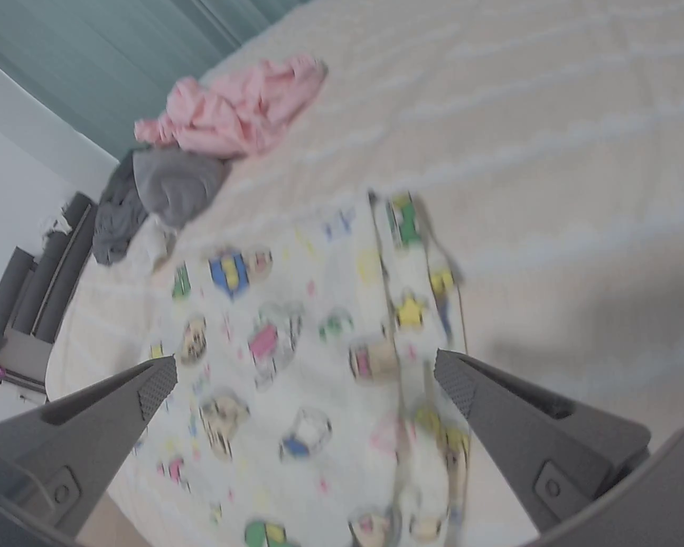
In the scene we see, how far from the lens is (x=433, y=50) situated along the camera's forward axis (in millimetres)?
259

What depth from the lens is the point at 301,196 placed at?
275 millimetres

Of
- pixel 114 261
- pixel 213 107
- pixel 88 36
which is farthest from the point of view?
pixel 88 36

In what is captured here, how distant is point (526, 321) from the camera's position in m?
0.146

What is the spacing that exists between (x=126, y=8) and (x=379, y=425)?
193.2 centimetres

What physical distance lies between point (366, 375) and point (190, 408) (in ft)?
0.489

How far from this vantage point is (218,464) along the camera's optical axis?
182 mm

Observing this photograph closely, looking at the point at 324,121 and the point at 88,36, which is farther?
the point at 88,36

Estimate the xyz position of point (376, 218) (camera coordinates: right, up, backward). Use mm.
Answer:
(25, 38, -190)

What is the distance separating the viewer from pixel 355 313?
6.90 inches

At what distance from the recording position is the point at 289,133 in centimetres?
34.2

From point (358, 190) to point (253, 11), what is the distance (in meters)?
1.446

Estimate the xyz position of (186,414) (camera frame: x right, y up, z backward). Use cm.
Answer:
(-12.3, -12.2, -19.5)

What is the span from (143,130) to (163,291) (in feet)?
0.952

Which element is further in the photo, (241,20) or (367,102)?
(241,20)

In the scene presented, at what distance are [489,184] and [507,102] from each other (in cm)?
9.0

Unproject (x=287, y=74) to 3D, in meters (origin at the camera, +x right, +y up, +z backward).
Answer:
(-0.077, 0.304, -0.346)

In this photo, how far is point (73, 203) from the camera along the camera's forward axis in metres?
1.490

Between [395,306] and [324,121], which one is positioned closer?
[395,306]

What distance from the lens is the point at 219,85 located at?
0.352 metres

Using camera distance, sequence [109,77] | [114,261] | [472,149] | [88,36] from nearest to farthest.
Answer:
[472,149]
[114,261]
[88,36]
[109,77]

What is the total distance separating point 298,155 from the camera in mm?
309

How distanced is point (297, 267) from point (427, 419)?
127 millimetres
